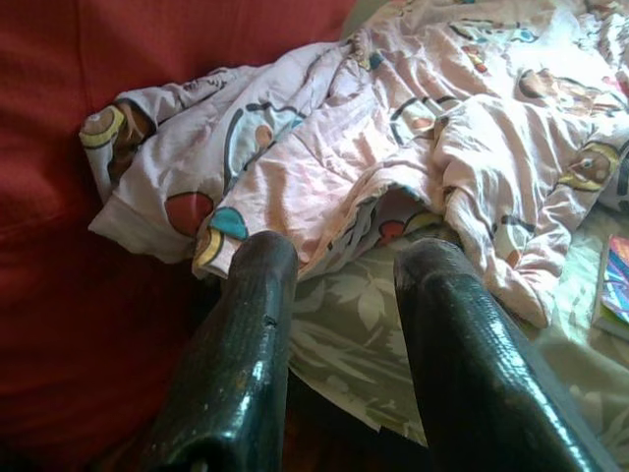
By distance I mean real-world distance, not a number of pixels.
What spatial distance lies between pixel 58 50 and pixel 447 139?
42.5cm

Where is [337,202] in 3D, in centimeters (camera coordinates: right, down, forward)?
(2.5, -4.4, 49.4)

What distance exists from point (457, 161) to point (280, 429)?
43.1 centimetres

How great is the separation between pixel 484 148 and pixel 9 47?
0.480 metres

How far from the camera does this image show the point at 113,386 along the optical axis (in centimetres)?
68.8

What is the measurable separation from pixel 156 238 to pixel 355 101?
1.233 ft

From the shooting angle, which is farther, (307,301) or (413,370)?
(307,301)

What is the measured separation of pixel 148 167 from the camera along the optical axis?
0.468 metres

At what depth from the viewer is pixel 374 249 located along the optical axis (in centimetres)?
46.5

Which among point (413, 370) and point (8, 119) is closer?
point (413, 370)

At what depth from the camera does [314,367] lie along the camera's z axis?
545mm

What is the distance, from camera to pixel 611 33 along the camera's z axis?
2.985 feet

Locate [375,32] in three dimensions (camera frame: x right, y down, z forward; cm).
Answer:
(12.7, -44.3, 85.5)

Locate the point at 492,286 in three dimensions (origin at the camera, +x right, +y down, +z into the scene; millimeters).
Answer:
(183, 51, 413)

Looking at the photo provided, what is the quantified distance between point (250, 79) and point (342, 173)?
20.6 centimetres

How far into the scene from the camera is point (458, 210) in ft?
1.368

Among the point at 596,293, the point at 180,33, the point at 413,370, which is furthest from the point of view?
the point at 180,33

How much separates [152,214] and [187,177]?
0.059 m

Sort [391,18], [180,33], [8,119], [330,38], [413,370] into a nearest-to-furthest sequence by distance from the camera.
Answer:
[413,370], [8,119], [180,33], [330,38], [391,18]

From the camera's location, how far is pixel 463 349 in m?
0.062

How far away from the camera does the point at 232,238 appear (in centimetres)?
44.6

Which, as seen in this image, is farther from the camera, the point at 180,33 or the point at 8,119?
the point at 180,33

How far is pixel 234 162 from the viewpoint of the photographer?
49.9 cm
